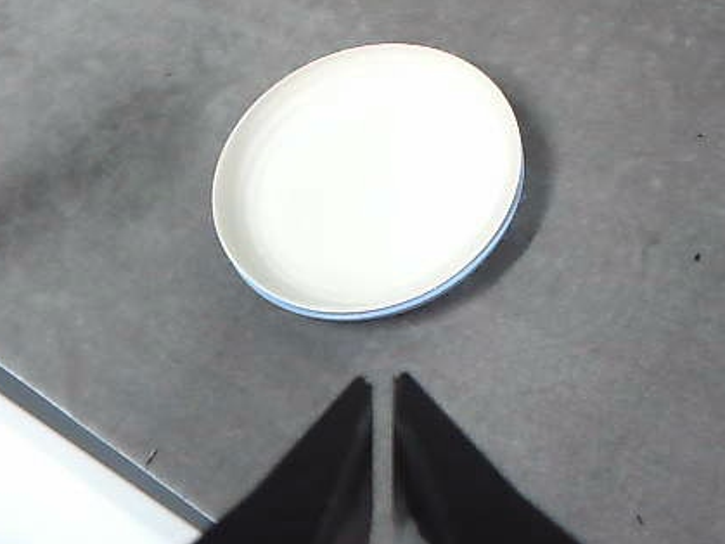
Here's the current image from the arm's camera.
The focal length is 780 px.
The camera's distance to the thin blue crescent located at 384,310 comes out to 44 cm.
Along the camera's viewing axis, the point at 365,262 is 48 cm out.
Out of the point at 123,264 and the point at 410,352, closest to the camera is the point at 410,352.
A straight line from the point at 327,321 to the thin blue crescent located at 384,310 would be 5 cm long.
